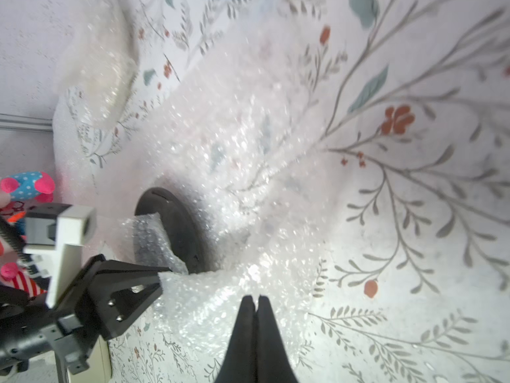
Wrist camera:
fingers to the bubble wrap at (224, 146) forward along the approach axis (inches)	5.5
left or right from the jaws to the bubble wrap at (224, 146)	left
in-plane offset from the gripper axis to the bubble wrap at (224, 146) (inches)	left by 1.3 and up by 1.0
